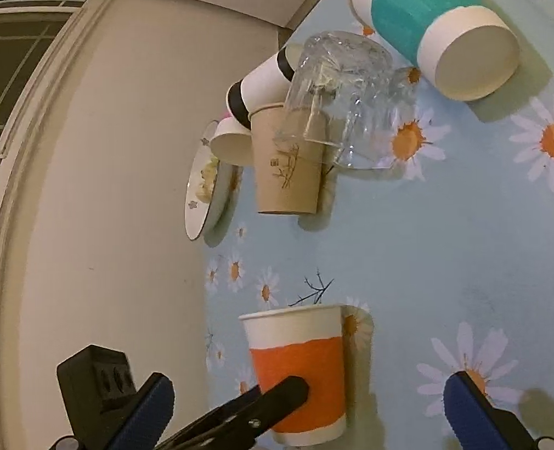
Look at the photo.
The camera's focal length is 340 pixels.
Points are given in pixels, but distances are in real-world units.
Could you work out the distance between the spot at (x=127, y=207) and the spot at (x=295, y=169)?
72.2 centimeters
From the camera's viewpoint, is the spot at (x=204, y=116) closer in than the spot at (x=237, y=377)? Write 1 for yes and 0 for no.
0
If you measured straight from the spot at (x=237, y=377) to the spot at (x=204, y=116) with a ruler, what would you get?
92.0 centimeters
